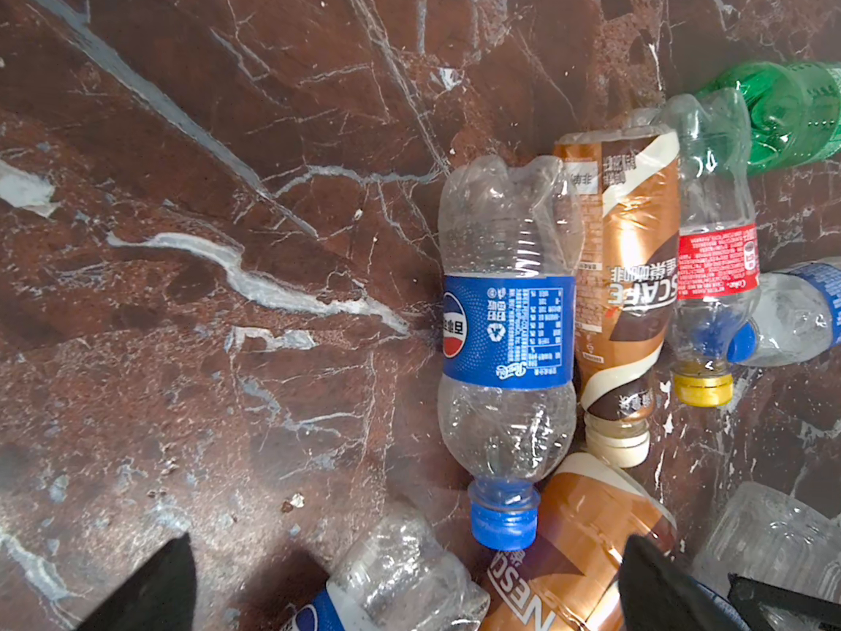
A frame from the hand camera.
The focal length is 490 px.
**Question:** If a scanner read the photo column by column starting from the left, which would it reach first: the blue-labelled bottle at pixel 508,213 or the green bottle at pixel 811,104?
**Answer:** The blue-labelled bottle.

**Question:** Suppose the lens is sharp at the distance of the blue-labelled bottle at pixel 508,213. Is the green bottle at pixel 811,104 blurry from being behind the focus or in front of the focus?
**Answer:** Behind the focus.

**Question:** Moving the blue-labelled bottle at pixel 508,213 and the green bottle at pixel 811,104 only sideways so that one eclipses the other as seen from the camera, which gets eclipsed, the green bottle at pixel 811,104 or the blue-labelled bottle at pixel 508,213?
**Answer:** The green bottle.

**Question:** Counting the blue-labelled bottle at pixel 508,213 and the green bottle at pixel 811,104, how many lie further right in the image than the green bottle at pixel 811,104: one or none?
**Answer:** None.

